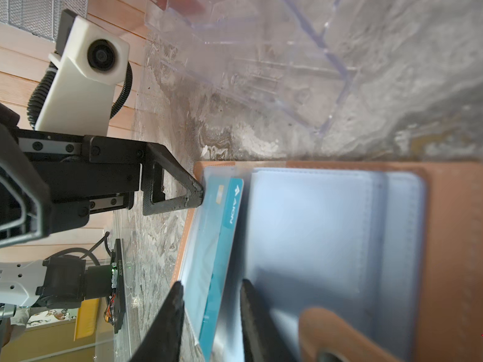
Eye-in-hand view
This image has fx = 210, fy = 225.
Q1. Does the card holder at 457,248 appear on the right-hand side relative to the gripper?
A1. yes

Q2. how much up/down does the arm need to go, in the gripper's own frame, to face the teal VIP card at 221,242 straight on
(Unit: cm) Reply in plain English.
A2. Roughly 0.6cm up.

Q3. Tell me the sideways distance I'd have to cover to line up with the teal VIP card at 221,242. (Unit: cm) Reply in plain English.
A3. My estimate is 0.4cm to the right.

